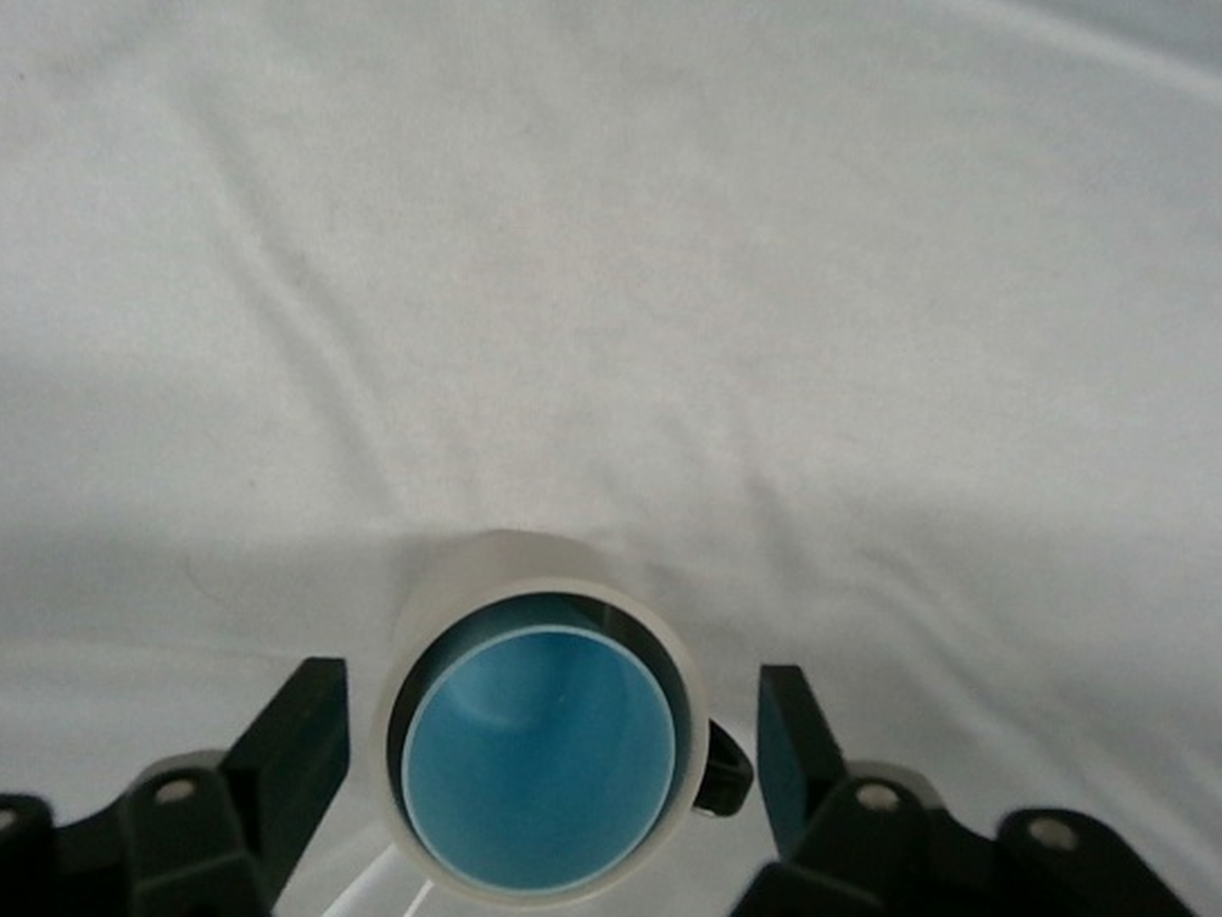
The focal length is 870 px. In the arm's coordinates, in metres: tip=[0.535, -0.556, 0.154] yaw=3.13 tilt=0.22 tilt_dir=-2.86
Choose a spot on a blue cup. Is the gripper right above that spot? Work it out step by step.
Blue cup: pixel (579, 761)
Spot straight below the gripper: (514, 612)
Offset right in the picture ~ 0.022 m
Offset up in the picture ~ -0.056 m
Picture right, in the arm's axes = (cos(yaw), sin(yaw)) = (cos(3.13), sin(3.13)) = (-1.000, 0.012)
Picture up, in the arm's axes = (-sin(yaw), cos(yaw)) = (-0.012, -1.000)
Move = offset right * picture right + offset up * picture up = 0.022 * (-1.000, 0.012) + (-0.056) * (-0.012, -1.000) = (-0.021, 0.056) m
Goal = tip + move = (0.535, -0.556) + (-0.021, 0.056) = (0.514, -0.500) m
Length of the move = sqrt((-0.021)**2 + 0.056**2) = 0.060 m
Lined up (within 0.02 m)? 0.060 >= 0.02, so no
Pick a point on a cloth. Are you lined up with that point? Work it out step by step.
Cloth: pixel (792, 223)
Spot straight below the gripper: (514, 612)
Offset right in the picture ~ 0.118 m
Offset up in the picture ~ 0.120 m
Picture right, in the arm's axes = (cos(yaw), sin(yaw)) = (cos(3.13), sin(3.13)) = (-1.000, 0.012)
Picture up, in the arm's axes = (-sin(yaw), cos(yaw)) = (-0.012, -1.000)
Move = offset right * picture right + offset up * picture up = 0.118 * (-1.000, 0.012) + 0.120 * (-0.012, -1.000) = (-0.119, -0.119) m
Goal = tip + move = (0.535, -0.556) + (-0.119, -0.119) = (0.416, -0.675) m
Length of the move = sqrt((-0.119)**2 + (-0.119)**2) = 0.168 m
Lined up (within 0.02 m)? 0.168 >= 0.02, so no
